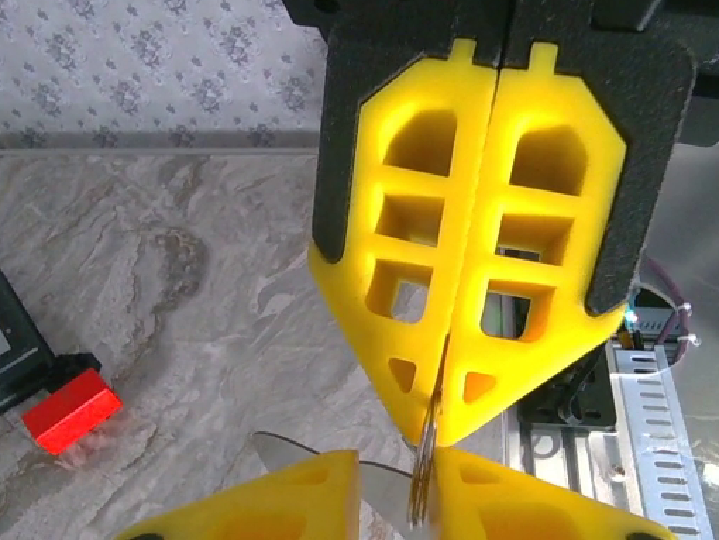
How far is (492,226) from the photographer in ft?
0.272

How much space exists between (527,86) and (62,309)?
55.7cm

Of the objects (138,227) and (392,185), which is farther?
(138,227)

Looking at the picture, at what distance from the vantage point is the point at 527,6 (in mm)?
75

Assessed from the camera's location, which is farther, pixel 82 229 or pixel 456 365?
pixel 82 229

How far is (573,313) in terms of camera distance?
83mm

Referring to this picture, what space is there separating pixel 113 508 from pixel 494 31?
429mm

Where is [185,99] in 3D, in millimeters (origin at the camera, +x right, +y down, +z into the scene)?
(-229, -225, 737)

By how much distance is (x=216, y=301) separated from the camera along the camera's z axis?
0.524 m

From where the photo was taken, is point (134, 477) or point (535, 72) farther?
point (134, 477)

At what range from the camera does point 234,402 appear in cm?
44.7

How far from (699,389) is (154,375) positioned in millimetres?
438

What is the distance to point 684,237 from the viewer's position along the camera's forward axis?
1.671 feet

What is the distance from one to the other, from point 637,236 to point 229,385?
1.378ft

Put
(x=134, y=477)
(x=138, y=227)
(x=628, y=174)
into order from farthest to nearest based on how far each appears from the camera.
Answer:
(x=138, y=227), (x=134, y=477), (x=628, y=174)

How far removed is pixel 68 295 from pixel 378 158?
548mm

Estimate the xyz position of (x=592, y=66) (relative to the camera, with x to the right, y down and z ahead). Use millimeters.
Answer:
(32, -28, 75)

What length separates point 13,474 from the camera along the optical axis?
42.7cm

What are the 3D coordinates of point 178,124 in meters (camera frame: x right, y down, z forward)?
(-0.248, -0.199, 0.768)

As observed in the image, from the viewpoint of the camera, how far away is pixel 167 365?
0.479m

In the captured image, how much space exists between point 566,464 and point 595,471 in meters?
0.020

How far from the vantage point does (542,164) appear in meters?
0.090

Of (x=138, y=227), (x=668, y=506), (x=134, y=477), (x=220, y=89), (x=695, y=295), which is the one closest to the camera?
(x=668, y=506)
